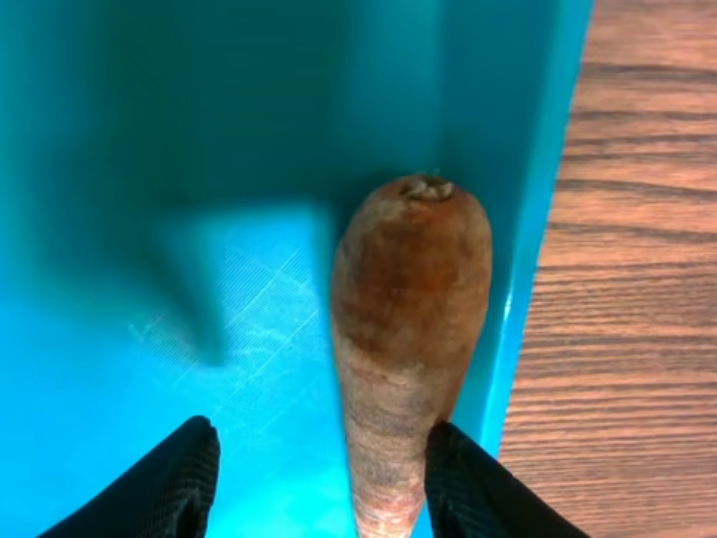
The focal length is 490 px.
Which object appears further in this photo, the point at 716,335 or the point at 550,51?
the point at 716,335

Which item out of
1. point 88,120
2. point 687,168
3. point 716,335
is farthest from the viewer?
point 716,335

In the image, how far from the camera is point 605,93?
0.296 ft

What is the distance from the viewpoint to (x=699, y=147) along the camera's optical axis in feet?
0.324

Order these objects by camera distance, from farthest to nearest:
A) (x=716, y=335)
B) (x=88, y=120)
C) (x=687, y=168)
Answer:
(x=716, y=335) → (x=687, y=168) → (x=88, y=120)

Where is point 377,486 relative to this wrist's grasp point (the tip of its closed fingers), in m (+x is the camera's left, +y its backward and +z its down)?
(-0.012, -0.014, 0.015)

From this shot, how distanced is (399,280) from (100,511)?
52 millimetres

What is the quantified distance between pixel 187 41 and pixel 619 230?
92mm

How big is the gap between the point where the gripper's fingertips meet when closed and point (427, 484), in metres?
0.023

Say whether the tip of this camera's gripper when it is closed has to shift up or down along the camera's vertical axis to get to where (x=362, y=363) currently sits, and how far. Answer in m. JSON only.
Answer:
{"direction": "up", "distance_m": 0.017}

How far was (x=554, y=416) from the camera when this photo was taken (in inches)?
5.33

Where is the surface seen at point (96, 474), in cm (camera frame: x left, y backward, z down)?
(6.7, -11.9, 5.3)

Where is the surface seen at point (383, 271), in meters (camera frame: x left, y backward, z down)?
(-0.004, -0.079, 0.000)

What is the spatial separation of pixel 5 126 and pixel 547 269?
0.107 metres

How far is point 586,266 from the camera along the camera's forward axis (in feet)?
0.362

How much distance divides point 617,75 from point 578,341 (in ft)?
0.203

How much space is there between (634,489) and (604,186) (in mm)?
113

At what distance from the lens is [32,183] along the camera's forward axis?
8.0 cm

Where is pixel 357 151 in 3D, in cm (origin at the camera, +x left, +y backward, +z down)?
(0.0, -8.7, -2.1)

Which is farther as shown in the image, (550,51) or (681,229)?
(681,229)

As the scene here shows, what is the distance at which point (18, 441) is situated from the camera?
110 millimetres

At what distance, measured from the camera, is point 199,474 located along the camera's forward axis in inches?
3.25

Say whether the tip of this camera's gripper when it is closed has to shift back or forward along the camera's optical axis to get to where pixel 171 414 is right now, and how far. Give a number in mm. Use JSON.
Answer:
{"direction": "forward", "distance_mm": 17}

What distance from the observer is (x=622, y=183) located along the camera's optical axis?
0.100m

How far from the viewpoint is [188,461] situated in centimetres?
7.6

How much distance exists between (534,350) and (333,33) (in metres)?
0.086
